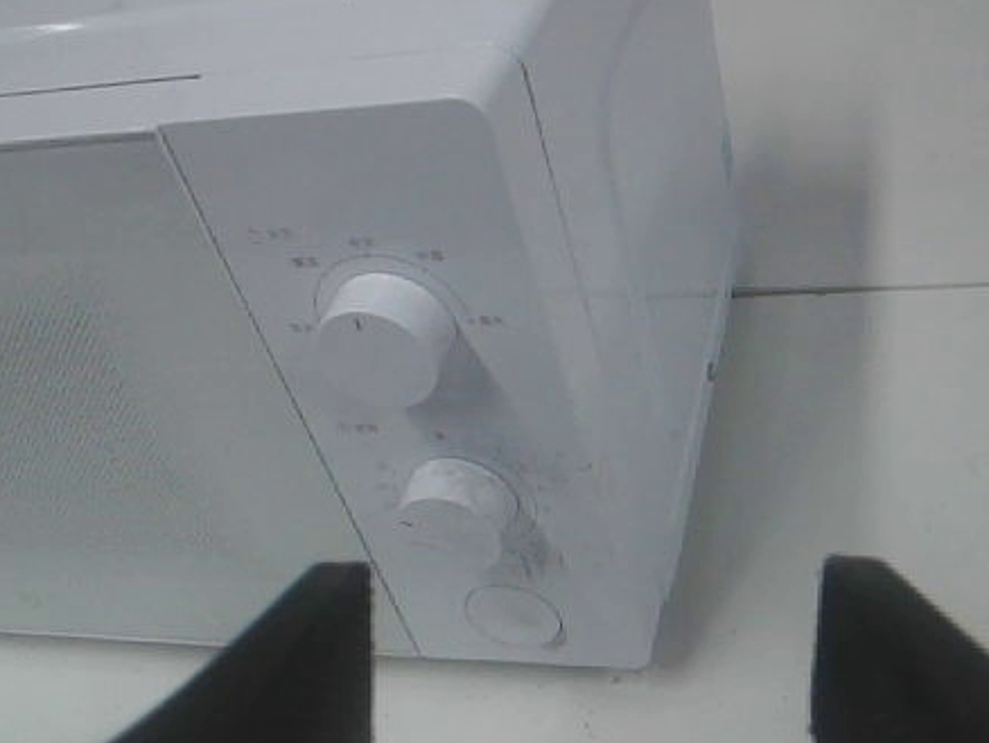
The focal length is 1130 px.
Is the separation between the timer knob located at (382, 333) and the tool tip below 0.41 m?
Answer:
yes
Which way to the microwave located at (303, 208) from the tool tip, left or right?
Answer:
Compared with the jaws, the microwave located at (303, 208) is off to the left.
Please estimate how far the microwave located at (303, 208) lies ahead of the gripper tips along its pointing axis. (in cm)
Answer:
Looking down the gripper's axis, the fingertips are behind the microwave located at (303, 208) by 19.6 cm.
